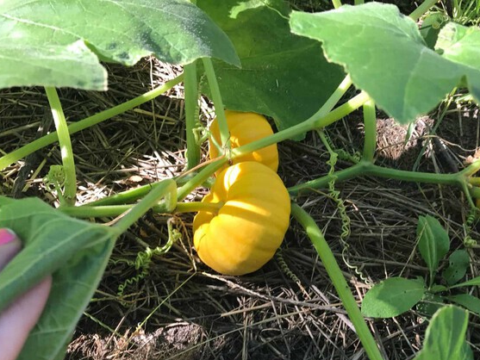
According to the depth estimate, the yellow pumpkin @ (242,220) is 66.0 centimeters from the camera.
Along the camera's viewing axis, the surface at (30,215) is 53.0 centimeters out.
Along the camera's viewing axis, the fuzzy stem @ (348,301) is 64.5 centimeters out.
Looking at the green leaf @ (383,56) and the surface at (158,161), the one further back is the surface at (158,161).
